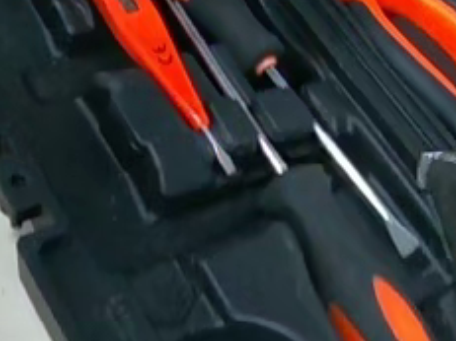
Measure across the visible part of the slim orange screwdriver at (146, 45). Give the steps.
True span: about 1.8 cm
Endpoints: (129, 56), (169, 31)
Apparent span = sqrt((169 - 129)^2 + (56 - 31)^2) = 47 px
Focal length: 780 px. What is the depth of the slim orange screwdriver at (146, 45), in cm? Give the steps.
Distance from the camera = focal length * true span / apparent span = 780 * 1.8 / 47 = 29.9 cm
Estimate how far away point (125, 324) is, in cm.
22.2
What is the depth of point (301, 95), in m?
0.286
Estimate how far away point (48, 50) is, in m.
0.282
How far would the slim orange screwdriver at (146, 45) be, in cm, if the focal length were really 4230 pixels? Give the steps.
Distance from the camera = focal length * true span / apparent span = 4230 * 1.8 / 47 = 162.0 cm
